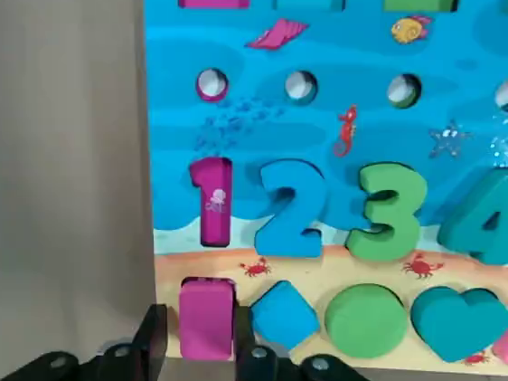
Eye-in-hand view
Query: Distance, please: fingertips to the pink block at pixel column 205, row 300. Measure in centimetres. A rough figure will do. Digits only.
Result: 2
Query: Distance, please: fingertips to the blue-and-tan toy board at pixel column 328, row 122. Measure in centimetres. A rough figure will do. Digits only.
Result: 10
Query: Distance, please: fingertips to the printed pink fish at pixel column 286, row 30. Measure in centimetres. A rough figure will do. Digits only.
Result: 12
